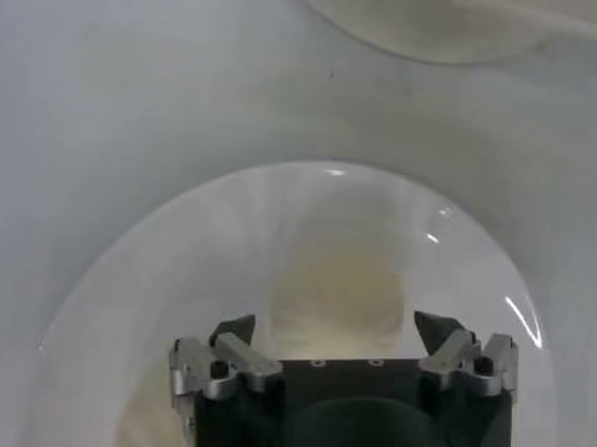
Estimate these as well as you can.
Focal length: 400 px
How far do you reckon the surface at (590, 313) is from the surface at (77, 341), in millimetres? approx. 347 millimetres
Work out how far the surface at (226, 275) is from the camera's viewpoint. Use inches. approx. 9.3 inches
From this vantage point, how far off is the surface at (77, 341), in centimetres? approx. 21.9 centimetres
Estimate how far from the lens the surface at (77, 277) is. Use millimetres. approx. 231 millimetres
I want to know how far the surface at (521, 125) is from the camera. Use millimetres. approx. 281 millimetres
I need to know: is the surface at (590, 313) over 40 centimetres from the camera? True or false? false
